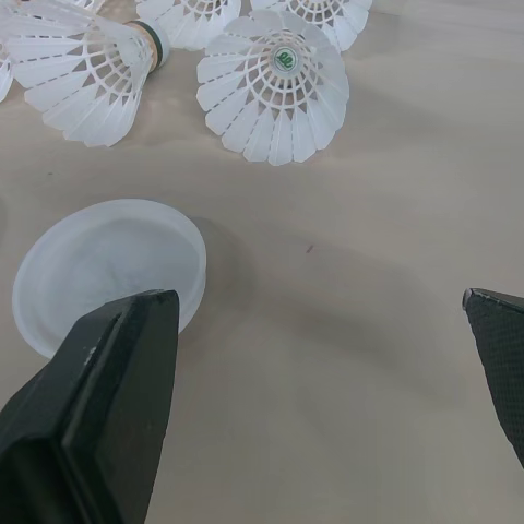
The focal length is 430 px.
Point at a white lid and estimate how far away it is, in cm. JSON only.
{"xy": [116, 250], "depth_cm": 15.7}
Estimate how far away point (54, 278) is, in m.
0.151
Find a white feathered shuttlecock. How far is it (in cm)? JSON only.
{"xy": [273, 93], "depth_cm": 19.7}
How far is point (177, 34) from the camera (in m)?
0.239
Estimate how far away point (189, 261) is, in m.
0.154
